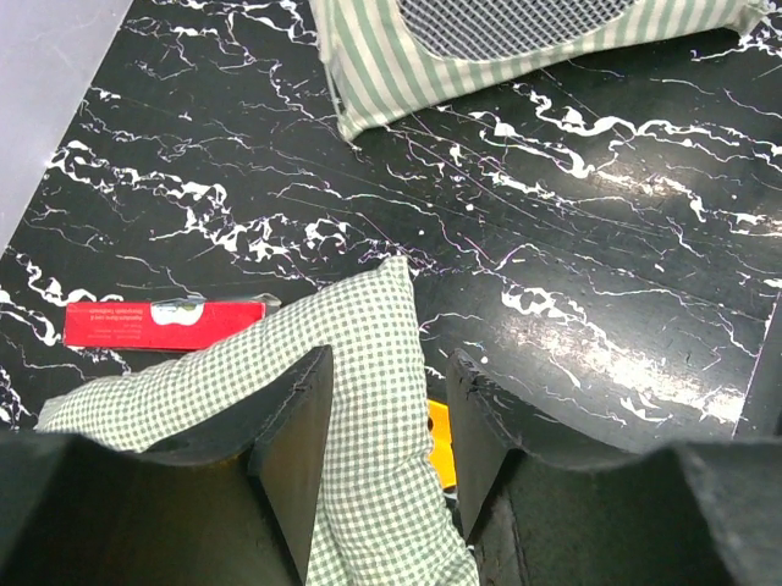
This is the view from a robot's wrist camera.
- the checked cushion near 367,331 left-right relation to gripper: left
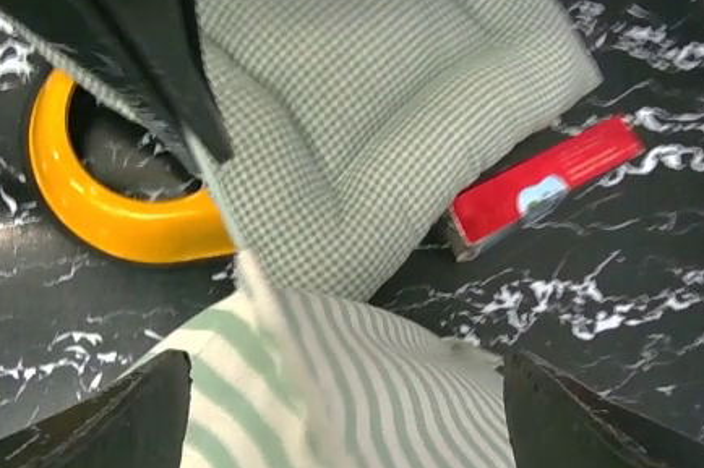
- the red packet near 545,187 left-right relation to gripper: right
